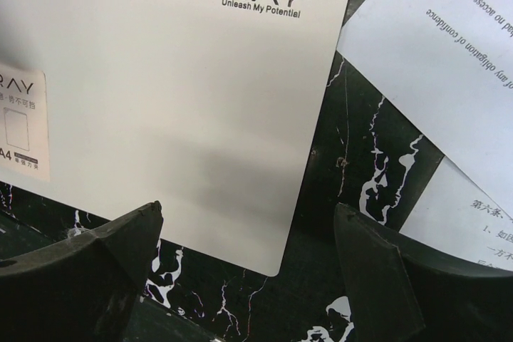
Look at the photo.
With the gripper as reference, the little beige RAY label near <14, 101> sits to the left.
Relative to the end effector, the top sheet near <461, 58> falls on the right.
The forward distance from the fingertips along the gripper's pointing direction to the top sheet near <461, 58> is 4 centimeters.
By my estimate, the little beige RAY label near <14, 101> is 21 centimeters from the camera.
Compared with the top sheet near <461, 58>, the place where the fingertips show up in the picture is lower.
